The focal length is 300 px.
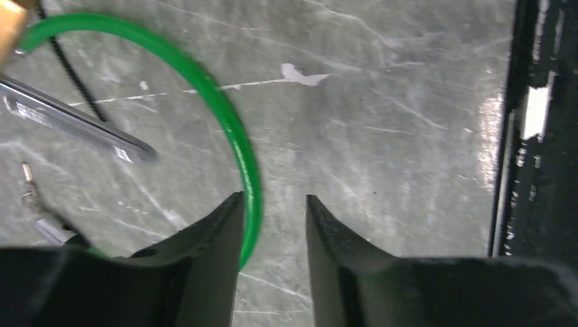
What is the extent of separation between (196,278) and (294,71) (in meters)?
0.156

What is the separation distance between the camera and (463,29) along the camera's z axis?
16.5 cm

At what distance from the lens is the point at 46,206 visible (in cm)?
33.6

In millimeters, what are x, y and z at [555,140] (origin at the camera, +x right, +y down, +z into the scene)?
(155, -14, 169)

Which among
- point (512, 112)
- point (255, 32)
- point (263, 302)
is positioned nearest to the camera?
point (512, 112)

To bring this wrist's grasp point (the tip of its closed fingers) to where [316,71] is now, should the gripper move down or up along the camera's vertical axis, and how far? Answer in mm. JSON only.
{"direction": "up", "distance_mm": 80}

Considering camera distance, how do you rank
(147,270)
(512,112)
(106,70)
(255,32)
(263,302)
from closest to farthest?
(147,270) < (512,112) < (255,32) < (106,70) < (263,302)

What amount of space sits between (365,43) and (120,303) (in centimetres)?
18.3

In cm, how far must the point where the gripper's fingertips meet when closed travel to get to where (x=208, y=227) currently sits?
5.6

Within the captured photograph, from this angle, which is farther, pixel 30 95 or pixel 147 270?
pixel 30 95

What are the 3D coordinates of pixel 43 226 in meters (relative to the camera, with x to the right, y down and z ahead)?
(-0.269, 0.067, 0.320)

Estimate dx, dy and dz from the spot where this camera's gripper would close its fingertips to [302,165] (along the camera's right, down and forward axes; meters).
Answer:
(0.017, -0.017, 0.073)

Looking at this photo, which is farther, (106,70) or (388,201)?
(106,70)

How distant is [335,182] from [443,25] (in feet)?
0.393

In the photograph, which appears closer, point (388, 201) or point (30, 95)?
point (388, 201)

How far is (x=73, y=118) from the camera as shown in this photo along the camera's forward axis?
27.7cm

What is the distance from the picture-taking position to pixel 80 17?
231 millimetres

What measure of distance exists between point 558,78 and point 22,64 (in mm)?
416

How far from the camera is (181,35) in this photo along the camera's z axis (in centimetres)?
21.6

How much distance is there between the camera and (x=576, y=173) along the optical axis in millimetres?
171

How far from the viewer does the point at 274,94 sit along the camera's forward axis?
210 millimetres

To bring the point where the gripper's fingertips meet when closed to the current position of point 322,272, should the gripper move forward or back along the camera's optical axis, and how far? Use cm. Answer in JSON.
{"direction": "back", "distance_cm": 4.4}

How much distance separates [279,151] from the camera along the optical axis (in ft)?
0.735

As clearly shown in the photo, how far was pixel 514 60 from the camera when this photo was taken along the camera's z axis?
6.40 inches

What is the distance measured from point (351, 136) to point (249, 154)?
7.9 centimetres

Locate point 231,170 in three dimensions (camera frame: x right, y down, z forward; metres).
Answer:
(-0.047, 0.004, 0.243)

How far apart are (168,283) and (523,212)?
21.6 centimetres
